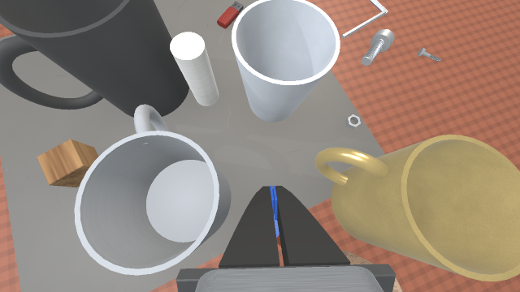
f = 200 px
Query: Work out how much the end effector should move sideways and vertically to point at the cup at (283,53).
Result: 0.013 meters to the right; 0.116 meters up
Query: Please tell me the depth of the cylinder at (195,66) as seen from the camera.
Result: 0.158 meters
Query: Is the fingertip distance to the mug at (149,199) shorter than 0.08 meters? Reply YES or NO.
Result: NO
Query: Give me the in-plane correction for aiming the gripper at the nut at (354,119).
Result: 0.095 meters to the right; 0.050 meters up
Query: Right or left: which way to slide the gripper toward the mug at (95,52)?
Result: Left
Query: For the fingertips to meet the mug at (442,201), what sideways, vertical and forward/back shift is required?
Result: 0.134 meters to the right; 0.003 meters down; 0.006 meters back
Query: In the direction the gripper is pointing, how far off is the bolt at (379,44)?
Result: 0.111 meters
